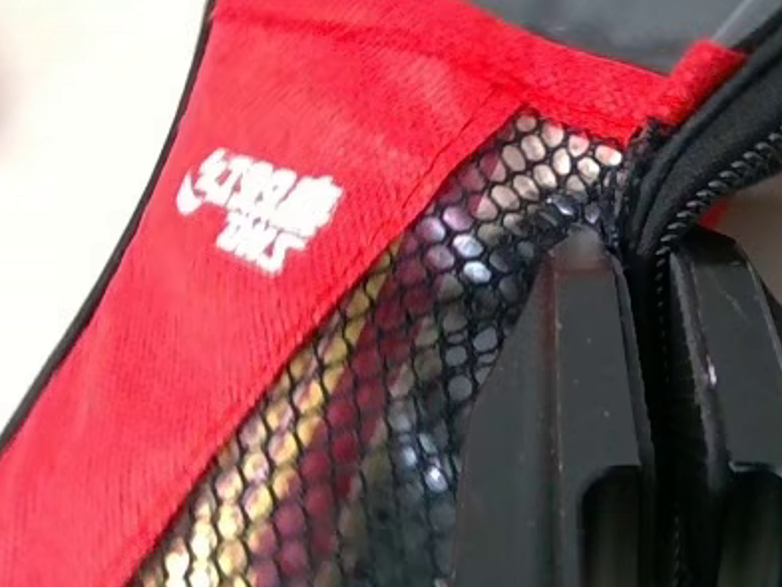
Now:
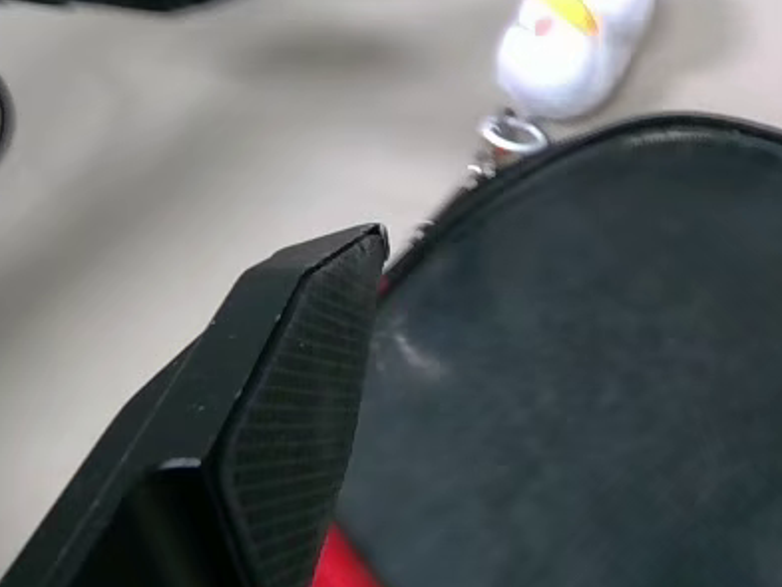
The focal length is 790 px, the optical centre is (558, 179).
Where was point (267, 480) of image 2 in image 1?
on the gripper
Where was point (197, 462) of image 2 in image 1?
on the gripper
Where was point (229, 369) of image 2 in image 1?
on the gripper
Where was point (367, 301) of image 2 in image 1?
on the gripper
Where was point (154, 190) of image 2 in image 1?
out of view
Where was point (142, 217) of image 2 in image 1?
out of view
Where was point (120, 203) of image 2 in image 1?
out of view
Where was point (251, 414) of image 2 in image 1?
on the gripper
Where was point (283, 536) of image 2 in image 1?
on the gripper
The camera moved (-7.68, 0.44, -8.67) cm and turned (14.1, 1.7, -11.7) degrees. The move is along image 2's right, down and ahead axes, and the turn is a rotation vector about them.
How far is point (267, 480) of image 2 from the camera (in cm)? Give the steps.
Match in image 1: it moves with the camera, so can't triangulate
Depth by eye ≈ 6.6 cm
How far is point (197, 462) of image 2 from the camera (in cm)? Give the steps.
Match in image 1: it moves with the camera, so can't triangulate
Depth by eye ≈ 5.8 cm
